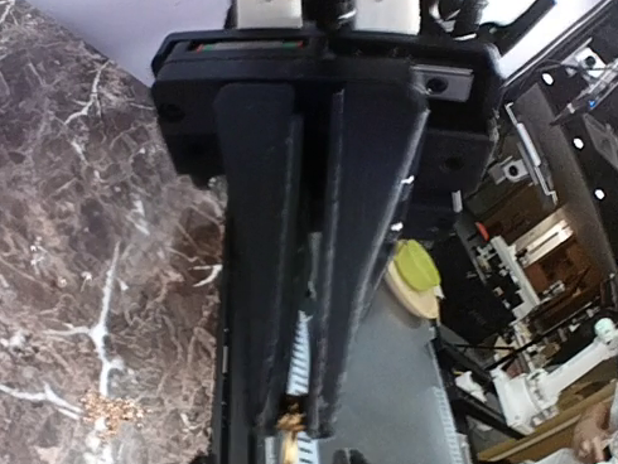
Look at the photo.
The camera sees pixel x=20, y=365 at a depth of 8.9 inches.
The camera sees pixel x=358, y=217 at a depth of 3.5 inches.
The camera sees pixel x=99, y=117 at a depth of 17.6 inches.
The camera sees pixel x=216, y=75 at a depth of 4.0 inches.
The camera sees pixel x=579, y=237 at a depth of 139.9 inches.
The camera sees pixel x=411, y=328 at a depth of 30.8 inches.
